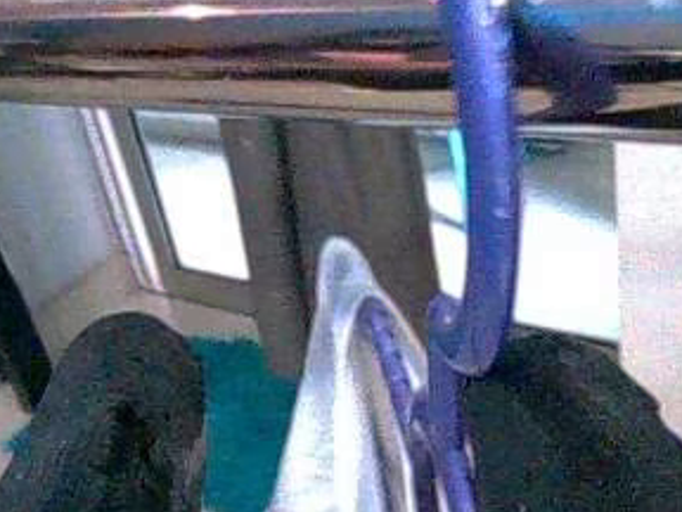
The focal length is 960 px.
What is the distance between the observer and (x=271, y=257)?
48.27 inches

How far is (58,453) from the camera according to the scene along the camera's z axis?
69 mm

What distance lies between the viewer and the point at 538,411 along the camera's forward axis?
81mm

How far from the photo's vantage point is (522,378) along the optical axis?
0.09 meters

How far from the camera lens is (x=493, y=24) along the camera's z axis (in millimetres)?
86

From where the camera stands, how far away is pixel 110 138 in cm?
164.2

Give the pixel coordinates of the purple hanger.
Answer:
(479, 174)

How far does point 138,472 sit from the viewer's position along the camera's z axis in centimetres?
7.0

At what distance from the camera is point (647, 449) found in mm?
74
